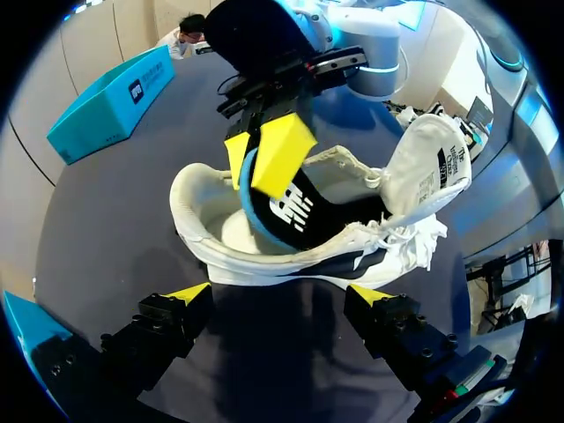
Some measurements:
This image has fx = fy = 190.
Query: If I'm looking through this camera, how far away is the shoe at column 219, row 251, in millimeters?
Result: about 103 millimeters
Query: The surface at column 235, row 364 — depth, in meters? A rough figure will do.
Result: about 0.15 meters
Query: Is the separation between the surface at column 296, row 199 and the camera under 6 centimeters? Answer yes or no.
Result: no
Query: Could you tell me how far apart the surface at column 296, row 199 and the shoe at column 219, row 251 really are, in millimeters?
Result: about 57 millimeters
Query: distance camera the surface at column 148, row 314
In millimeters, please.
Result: about 54 millimeters
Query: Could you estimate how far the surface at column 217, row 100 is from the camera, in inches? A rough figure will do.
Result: about 13 inches
